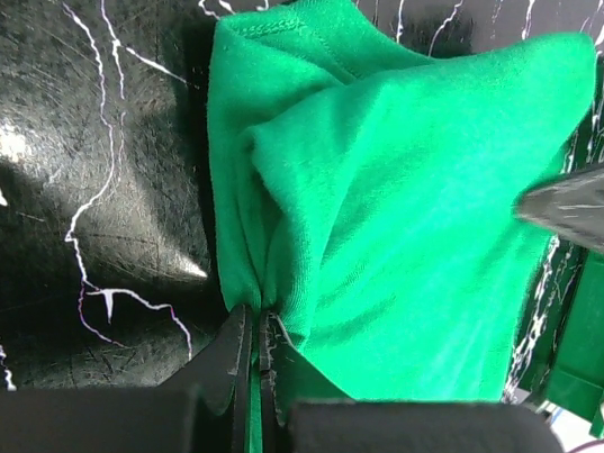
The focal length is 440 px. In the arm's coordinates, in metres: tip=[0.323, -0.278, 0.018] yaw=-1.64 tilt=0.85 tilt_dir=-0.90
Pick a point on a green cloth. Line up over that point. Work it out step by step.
Green cloth: at (375, 162)
Where the gripper would land: (240, 314)
Offset right in the picture ~ 0.040 m
Offset up in the picture ~ 0.052 m
Picture right, in the arm's axes = (cos(yaw), sin(yaw)) = (cos(-1.64), sin(-1.64)) = (-0.069, -0.998)
Picture up, in the arm's axes = (-sin(yaw), cos(yaw)) = (0.998, -0.069)
Move = offset right * picture right + offset up * picture up = 0.040 * (-0.069, -0.998) + 0.052 * (0.998, -0.069) = (0.049, -0.044) m
Goal = tip + move = (0.323, -0.278) + (0.049, -0.044) = (0.372, -0.322) m
Length of the move = sqrt(0.049**2 + (-0.044)**2) = 0.066 m
Already lined up (within 0.02 m)? 0.066 >= 0.02, so no
